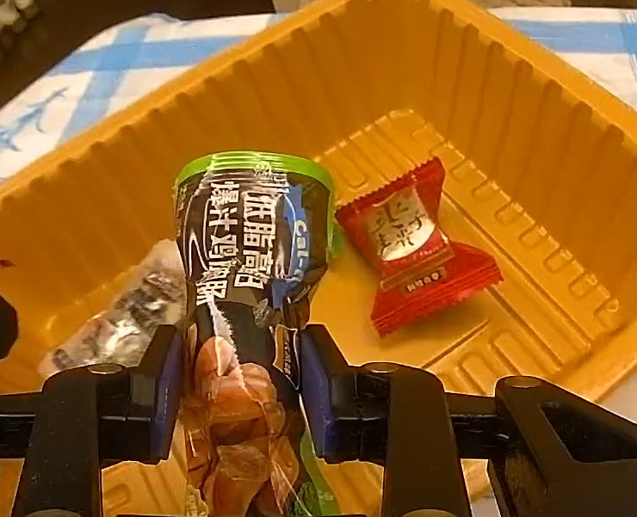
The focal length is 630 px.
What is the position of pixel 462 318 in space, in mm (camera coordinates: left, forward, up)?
(-58, 254, -25)

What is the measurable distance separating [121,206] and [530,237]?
0.599 ft

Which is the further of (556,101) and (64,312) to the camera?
(64,312)

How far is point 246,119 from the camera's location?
11.43 inches

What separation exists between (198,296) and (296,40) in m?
0.175

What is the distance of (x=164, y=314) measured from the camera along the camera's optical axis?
256 millimetres

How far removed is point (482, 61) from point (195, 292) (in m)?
0.176

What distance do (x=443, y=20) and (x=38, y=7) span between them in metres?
2.143

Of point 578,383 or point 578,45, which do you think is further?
point 578,45

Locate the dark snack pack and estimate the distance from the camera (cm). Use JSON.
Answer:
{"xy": [251, 271], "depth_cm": 14.7}

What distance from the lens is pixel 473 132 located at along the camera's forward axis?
11.23 inches

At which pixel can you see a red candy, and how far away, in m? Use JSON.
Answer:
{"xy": [406, 258], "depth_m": 0.239}

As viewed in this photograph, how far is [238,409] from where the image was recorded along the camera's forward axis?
12.5cm

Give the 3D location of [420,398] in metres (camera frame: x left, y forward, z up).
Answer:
(-0.015, 0.091, -0.020)

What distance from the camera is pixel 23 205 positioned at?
0.262 m

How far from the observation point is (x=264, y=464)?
0.409 ft

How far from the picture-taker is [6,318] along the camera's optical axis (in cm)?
15.7

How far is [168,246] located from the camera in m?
0.278

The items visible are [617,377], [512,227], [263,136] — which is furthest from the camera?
[263,136]

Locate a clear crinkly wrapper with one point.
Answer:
[126, 314]
